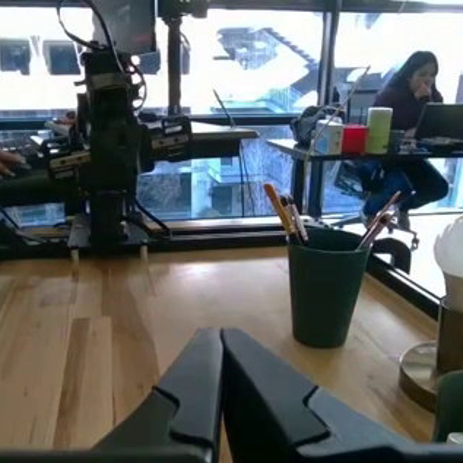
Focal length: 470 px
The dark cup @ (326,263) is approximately 6.5 cm in width.
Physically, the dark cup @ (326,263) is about 12.0 cm in length.
